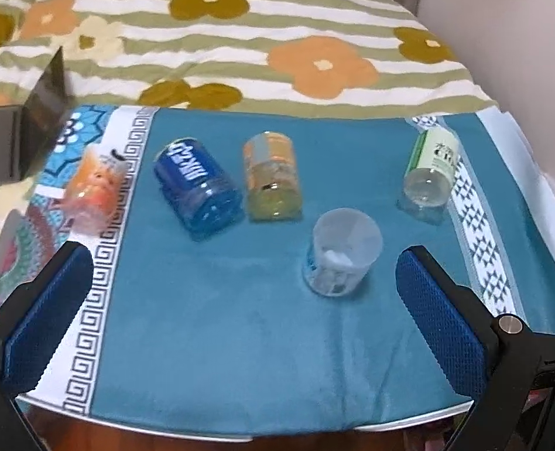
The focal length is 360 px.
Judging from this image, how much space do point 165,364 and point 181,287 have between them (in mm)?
80

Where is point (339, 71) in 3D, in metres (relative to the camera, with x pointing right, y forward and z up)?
(0.167, 0.864, 0.392)

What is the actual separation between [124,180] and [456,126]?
1.659ft

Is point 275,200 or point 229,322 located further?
point 275,200

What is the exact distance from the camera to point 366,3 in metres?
1.12

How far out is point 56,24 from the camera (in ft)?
2.84

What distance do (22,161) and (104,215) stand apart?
48.6cm

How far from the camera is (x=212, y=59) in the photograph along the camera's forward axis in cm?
83.8

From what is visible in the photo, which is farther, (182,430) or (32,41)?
(32,41)

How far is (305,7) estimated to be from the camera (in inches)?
39.91

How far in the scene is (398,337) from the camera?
0.34 meters

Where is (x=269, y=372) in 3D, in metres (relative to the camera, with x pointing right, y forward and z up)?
(-0.005, 0.313, -0.136)

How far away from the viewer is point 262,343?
32.8 centimetres

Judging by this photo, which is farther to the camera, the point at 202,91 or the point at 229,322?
the point at 202,91

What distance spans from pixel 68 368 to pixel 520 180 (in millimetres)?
612

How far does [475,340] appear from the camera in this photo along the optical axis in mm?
75

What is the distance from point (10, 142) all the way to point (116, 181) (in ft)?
1.75

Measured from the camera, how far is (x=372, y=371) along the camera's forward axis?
1.054ft

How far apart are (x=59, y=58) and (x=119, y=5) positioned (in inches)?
16.49

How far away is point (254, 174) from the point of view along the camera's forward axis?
0.37 metres

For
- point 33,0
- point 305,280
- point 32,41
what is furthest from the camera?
point 33,0

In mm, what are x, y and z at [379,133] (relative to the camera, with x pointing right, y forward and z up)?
(148, 494, 127)

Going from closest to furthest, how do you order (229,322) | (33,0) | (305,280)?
(229,322)
(305,280)
(33,0)
